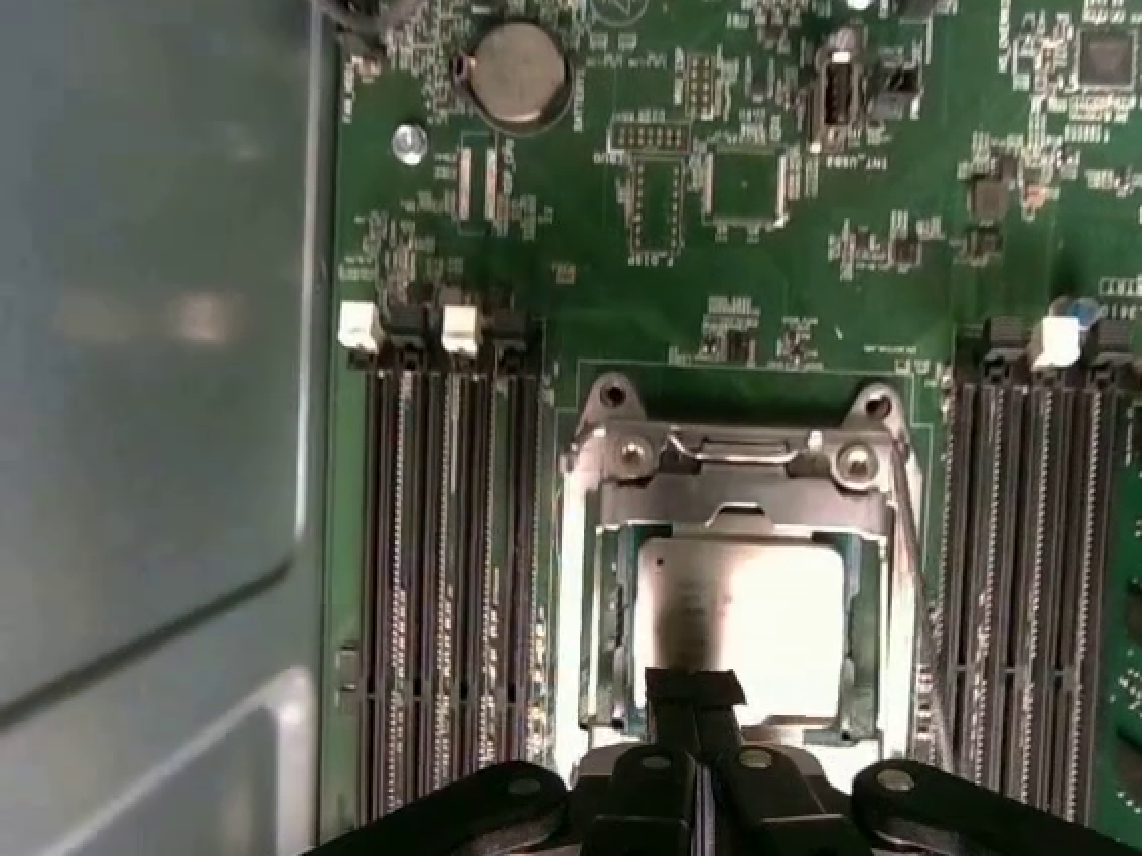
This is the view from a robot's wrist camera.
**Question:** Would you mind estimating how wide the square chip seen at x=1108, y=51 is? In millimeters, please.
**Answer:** 12 mm

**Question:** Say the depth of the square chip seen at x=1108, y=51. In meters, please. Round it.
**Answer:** 0.16 m

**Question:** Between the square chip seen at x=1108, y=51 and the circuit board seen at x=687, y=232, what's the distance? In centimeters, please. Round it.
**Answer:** 10 cm

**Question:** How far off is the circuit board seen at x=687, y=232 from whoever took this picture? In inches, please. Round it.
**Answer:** 7 in

